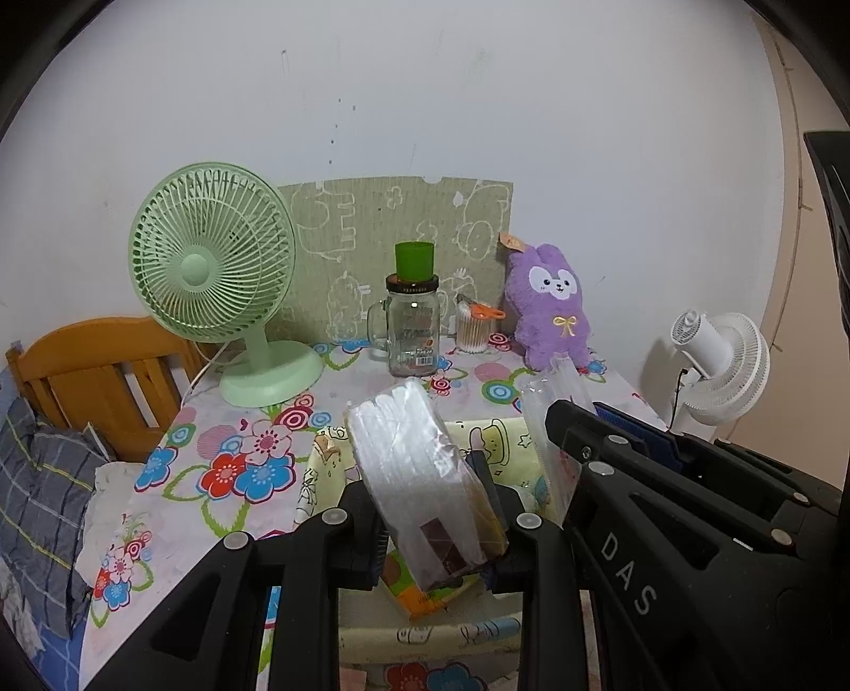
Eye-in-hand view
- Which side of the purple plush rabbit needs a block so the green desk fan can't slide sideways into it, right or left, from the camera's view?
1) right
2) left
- 2
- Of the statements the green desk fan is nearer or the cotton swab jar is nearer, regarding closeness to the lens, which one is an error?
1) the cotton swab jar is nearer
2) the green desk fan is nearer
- 1
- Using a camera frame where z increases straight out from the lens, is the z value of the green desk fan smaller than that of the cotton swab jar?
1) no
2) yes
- 2
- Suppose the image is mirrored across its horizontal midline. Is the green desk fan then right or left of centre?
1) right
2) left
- 2
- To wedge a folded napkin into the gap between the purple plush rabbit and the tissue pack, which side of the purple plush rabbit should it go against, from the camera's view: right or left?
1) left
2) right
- 1
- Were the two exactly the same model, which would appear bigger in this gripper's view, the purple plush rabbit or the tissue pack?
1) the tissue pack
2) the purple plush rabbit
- 1
